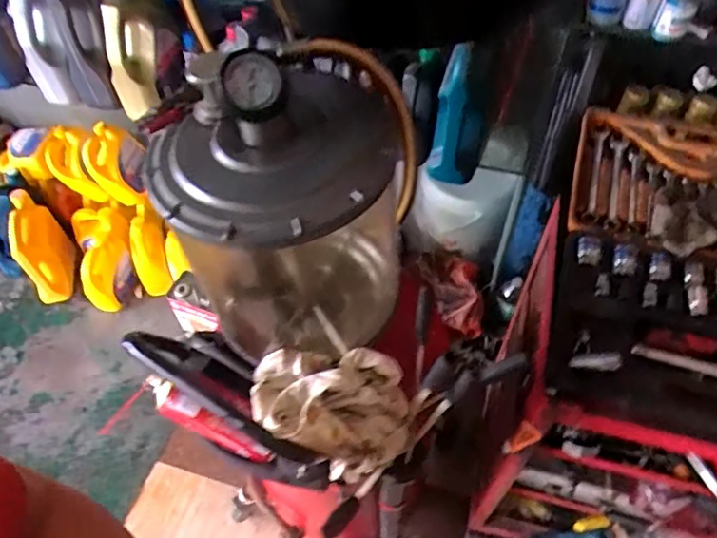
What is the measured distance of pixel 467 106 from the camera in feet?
3.91

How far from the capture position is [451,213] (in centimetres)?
174.9

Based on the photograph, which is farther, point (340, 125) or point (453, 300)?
point (453, 300)

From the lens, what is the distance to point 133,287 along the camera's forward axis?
1.68 metres

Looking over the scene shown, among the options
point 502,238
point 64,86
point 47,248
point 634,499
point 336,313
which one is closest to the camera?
point 336,313

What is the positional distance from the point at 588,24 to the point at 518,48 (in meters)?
0.15

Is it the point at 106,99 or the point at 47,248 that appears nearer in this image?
the point at 106,99

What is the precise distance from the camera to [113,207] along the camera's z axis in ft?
5.30

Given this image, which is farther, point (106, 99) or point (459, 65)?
point (106, 99)

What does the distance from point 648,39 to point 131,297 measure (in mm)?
1504

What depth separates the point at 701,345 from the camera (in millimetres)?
763

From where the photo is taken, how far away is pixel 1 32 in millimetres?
1119

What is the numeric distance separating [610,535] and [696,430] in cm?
63.0

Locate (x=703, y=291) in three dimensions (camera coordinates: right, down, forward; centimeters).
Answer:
(51.2, 3.3, 81.2)

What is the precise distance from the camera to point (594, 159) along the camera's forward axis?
40.68 inches

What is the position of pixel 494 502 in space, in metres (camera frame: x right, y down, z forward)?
(0.273, 0.471, 1.101)

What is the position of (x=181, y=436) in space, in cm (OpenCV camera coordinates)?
(-47.7, 45.1, 146.8)

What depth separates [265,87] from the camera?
453mm

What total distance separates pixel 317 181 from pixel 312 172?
1.3cm

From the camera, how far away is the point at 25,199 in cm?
151.3

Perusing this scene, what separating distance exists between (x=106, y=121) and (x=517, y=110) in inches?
42.58

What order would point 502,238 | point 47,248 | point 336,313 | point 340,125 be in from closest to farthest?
point 340,125, point 336,313, point 47,248, point 502,238

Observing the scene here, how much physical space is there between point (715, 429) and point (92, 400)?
1495 mm
